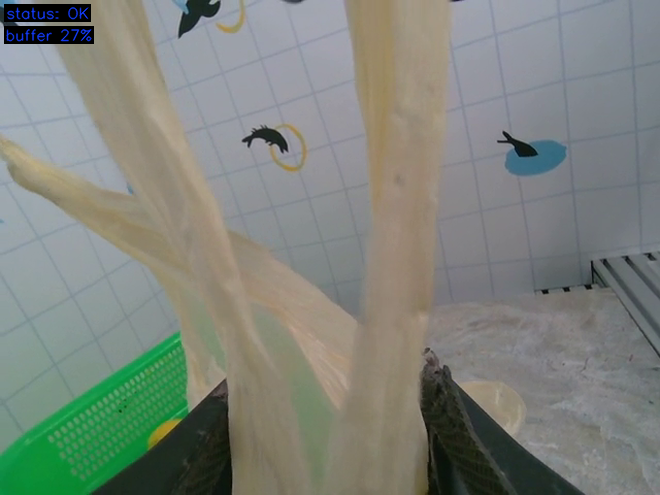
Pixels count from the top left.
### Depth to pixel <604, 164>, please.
Roughly 0.583 m.

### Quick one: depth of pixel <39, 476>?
The camera is 0.442 m from pixel <39, 476>.

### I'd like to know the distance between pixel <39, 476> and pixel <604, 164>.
0.826 m or so.

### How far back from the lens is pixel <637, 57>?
Close to 0.526 m.

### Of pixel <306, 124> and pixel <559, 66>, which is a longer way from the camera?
Pixel <306, 124> is more distant.

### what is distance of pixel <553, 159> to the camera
0.598 m.

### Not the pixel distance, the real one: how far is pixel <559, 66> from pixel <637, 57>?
Estimated: 0.092 m.

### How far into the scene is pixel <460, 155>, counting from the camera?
Roughly 0.630 m.

